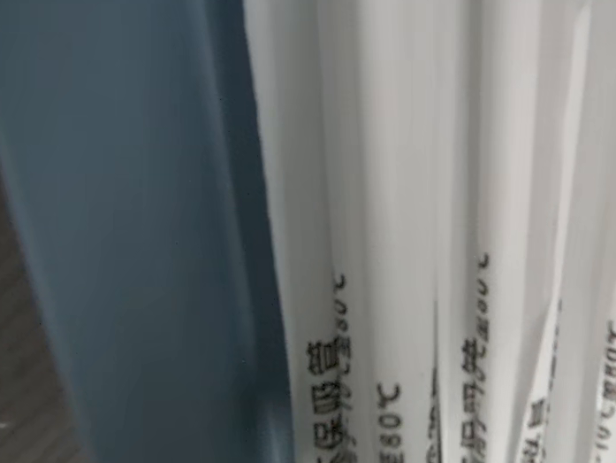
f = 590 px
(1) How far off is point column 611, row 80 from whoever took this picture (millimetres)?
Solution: 79 mm
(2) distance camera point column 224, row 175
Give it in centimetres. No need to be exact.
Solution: 9 cm
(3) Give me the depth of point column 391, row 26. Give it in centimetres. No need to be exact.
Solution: 7 cm
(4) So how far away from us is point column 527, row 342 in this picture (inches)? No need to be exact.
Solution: 4 in
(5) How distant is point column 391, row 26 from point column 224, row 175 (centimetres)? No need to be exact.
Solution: 3 cm
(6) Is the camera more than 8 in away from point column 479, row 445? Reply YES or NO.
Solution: NO
